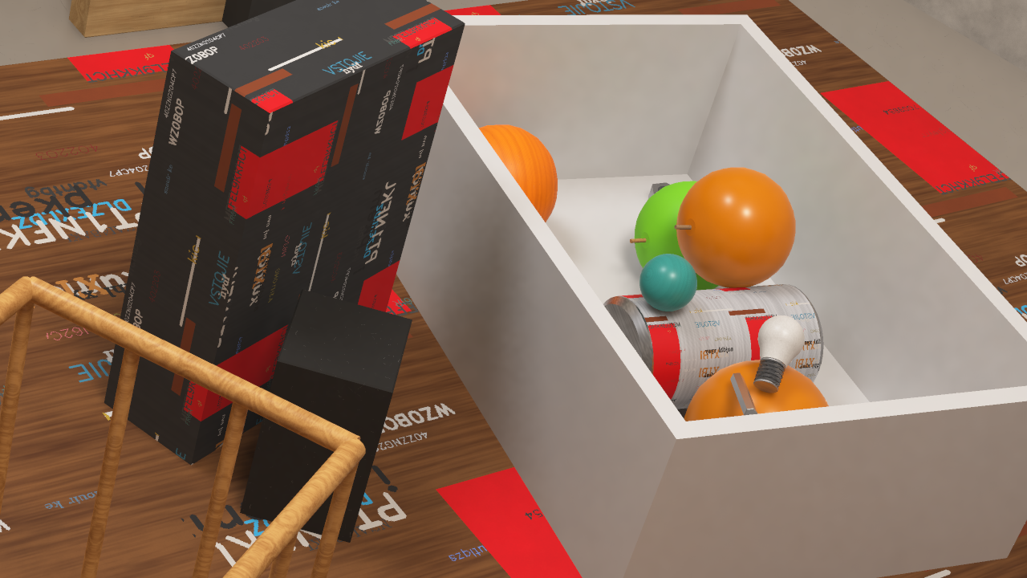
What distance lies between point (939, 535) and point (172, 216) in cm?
44.6

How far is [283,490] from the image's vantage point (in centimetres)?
109.2

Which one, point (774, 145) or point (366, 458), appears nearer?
point (366, 458)

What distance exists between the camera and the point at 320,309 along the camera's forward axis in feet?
3.57

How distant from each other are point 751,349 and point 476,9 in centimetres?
45.9

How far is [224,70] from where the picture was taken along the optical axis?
102.0cm

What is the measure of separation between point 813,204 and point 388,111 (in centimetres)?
35.7

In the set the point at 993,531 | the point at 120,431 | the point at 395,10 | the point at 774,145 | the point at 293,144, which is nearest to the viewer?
the point at 120,431

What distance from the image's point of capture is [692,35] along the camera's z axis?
1400 mm

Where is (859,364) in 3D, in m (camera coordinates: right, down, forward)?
(0.207, 0.045, 1.323)

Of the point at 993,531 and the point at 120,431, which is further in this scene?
the point at 993,531

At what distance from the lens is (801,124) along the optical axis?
1.36m

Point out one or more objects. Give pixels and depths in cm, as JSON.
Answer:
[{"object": "ball", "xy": [667, 282], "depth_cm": 119.8}]

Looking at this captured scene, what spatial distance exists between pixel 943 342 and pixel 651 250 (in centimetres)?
18.6

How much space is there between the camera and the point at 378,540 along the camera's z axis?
1.11 meters

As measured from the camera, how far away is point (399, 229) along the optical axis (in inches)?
46.45

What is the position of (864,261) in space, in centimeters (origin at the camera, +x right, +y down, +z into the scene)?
(20.9, -1.6, 131.3)

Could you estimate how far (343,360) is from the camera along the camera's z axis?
1.06m
